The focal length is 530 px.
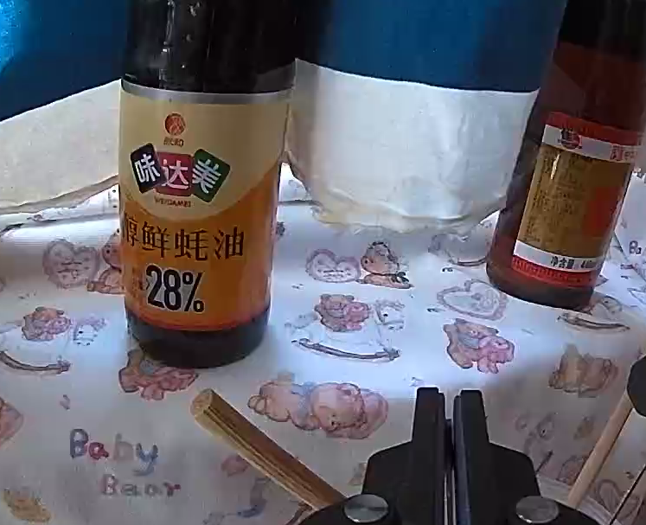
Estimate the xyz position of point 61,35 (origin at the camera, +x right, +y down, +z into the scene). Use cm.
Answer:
(-9.6, -7.7, 16.0)

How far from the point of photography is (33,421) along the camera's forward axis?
0.501 ft

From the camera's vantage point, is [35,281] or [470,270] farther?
[470,270]

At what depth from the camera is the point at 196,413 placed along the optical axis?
11.4 cm

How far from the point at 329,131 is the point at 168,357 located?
0.323 ft

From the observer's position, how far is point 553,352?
0.217 m

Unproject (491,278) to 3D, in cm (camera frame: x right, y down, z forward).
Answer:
(9.0, 0.8, 27.5)

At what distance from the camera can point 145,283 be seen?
0.581ft

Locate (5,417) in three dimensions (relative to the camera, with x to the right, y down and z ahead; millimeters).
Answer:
(-111, 50, 152)

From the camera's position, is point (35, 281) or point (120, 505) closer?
point (120, 505)

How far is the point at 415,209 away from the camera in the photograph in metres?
0.156

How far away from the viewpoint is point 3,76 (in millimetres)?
159

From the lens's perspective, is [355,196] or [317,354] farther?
[317,354]

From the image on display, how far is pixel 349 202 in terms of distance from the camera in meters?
0.165

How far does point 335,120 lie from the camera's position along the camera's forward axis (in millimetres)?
158

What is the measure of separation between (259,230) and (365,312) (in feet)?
0.245

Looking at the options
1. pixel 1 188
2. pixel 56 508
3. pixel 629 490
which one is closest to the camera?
pixel 56 508

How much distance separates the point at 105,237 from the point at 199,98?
114mm

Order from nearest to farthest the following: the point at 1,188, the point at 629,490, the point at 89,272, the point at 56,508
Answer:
the point at 56,508 → the point at 1,188 → the point at 89,272 → the point at 629,490

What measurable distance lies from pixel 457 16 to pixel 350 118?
0.143ft

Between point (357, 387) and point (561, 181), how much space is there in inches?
5.27

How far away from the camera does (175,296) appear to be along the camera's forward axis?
0.578 feet

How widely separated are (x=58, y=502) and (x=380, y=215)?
0.144 meters
